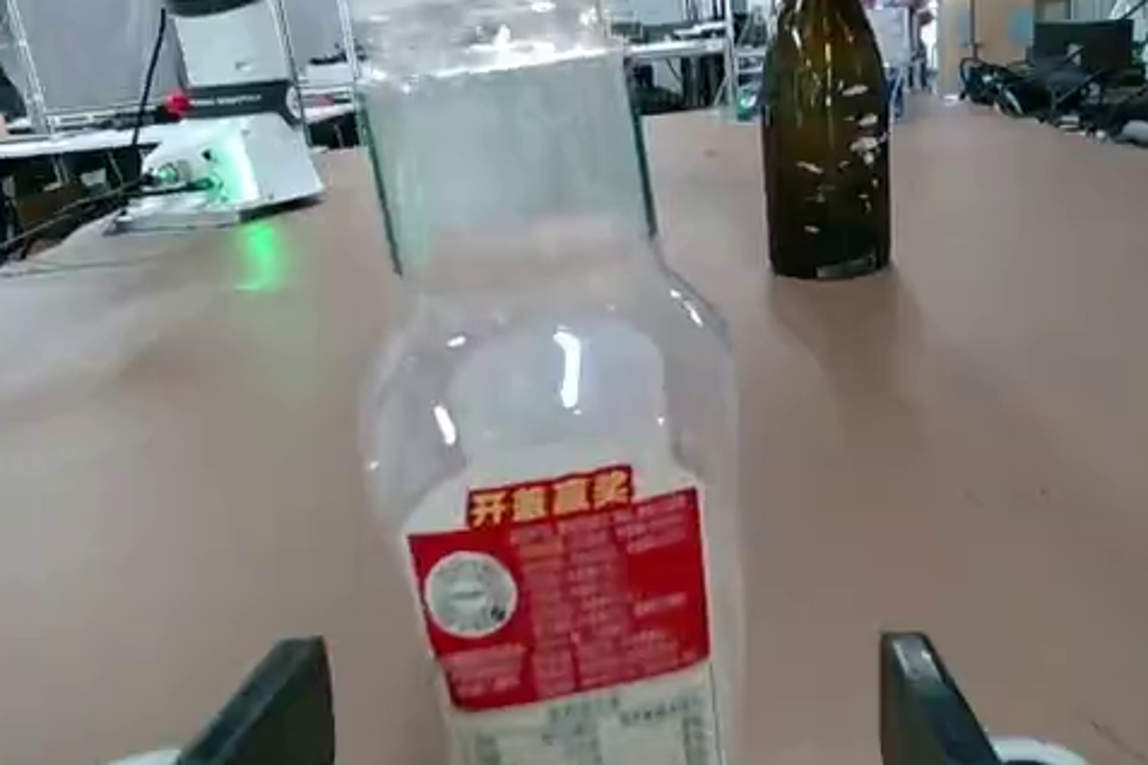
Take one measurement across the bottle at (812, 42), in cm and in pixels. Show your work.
True size ~ 6.5 cm
Edges: (773, 42), (874, 42)
Size in pixels = 874 - 773 = 101 px
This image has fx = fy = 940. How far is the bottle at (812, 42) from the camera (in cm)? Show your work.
Distance = focal length * true size / size in pixels = 940 * 6.5 / 101 = 60.5 cm
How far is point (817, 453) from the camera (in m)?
0.389
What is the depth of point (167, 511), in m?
0.389
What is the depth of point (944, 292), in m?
0.582
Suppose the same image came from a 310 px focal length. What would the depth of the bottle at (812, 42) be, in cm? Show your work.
Distance = focal length * true size / size in pixels = 310 * 6.5 / 101 = 20.0 cm
